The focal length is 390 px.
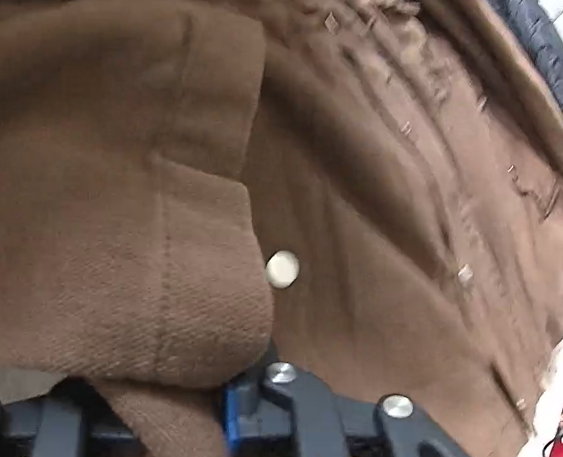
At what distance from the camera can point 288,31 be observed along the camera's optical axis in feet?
0.739

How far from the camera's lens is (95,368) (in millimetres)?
65

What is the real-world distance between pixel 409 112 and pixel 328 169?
114mm

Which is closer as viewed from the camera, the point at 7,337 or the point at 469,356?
the point at 7,337

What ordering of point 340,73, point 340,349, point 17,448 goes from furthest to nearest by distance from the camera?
point 340,73
point 340,349
point 17,448

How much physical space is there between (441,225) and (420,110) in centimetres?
9.8

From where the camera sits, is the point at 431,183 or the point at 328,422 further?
the point at 431,183

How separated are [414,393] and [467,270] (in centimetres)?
10.1

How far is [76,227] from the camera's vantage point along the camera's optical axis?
77 millimetres

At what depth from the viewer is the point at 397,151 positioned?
22.4 centimetres

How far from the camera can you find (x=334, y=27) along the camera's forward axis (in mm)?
262

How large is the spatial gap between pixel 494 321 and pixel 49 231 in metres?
0.278

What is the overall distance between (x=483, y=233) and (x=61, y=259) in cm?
28.9

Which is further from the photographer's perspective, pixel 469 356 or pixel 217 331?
pixel 469 356

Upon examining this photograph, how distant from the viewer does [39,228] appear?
7.4cm

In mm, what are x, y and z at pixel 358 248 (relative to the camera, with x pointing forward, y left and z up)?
(186, -38, -10)

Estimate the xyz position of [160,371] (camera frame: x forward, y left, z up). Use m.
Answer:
(0.070, 0.023, -0.029)

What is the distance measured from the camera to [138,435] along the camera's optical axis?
0.217 feet

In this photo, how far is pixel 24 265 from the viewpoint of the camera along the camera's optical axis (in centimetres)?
7.1

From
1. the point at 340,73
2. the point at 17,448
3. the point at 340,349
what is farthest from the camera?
the point at 340,73

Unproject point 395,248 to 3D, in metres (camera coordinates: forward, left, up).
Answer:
(0.205, -0.063, -0.011)

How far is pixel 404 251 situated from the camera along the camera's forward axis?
208mm
